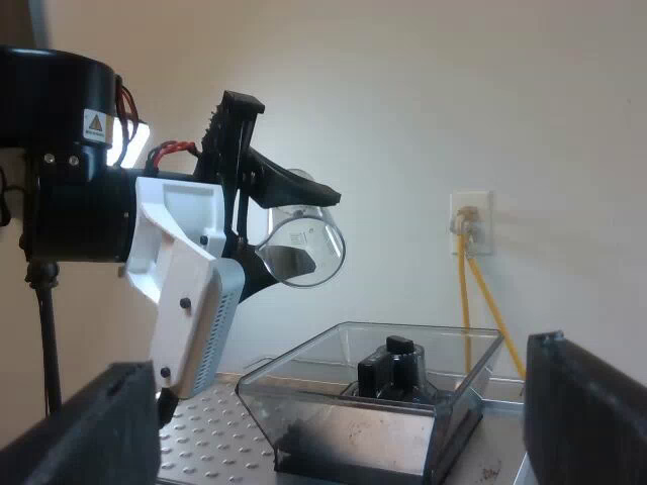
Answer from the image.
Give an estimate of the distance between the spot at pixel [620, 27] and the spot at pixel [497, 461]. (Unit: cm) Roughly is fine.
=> 95cm
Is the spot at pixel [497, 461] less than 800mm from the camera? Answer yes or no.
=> yes
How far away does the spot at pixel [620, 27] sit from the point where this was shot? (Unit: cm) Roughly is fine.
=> 106cm
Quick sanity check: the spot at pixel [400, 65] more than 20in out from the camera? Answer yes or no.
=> yes
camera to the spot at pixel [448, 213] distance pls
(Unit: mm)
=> 1192mm
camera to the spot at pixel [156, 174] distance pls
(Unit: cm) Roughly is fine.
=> 37cm
